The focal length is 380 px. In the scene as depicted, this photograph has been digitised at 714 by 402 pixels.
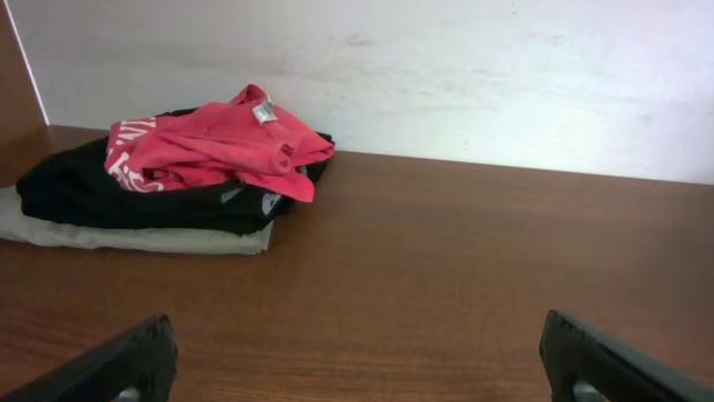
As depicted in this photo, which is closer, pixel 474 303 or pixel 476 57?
pixel 474 303

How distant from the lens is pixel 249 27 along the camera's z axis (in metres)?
0.55

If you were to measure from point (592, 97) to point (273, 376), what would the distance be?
58.2cm

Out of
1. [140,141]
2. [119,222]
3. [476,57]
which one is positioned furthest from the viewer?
[476,57]

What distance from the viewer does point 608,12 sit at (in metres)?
0.51

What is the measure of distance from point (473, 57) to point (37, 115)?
2.337 feet

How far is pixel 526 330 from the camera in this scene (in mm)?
326

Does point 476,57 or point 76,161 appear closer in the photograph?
point 76,161

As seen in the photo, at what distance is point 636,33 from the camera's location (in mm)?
517

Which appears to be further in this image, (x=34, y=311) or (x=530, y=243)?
(x=530, y=243)

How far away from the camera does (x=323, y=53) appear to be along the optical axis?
0.56 m

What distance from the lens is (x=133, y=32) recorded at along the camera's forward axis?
1.863ft

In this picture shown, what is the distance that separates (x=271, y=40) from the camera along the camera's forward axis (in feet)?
1.84

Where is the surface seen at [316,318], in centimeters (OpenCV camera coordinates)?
(-3.4, 10.0, 32.3)

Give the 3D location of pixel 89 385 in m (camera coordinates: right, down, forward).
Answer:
(-0.047, 0.032, 0.067)

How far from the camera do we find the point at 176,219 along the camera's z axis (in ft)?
1.23

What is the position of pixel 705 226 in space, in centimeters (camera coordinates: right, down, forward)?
(47.3, 3.4, 50.3)

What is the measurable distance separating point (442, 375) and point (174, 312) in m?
0.22

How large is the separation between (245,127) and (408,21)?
27.6 cm

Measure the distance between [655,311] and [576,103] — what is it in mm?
336

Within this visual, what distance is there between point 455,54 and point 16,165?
63.5 cm

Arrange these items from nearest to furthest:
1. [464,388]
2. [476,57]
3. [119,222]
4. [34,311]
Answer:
[464,388] → [34,311] → [119,222] → [476,57]

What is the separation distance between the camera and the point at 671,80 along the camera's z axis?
54.2cm
